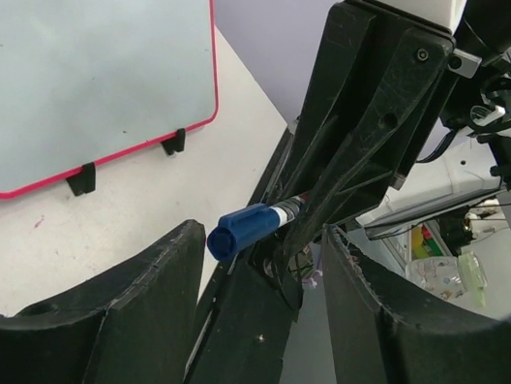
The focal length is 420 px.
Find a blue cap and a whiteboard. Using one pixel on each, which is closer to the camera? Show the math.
Blue cap: pixel (247, 225), depth ≈ 15.6 cm
Whiteboard: pixel (73, 31), depth ≈ 38.5 cm
Depths: 15.6 < 38.5
Closer: blue cap
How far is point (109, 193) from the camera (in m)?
0.466
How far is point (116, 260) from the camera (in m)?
0.442
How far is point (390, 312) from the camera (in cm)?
7.0
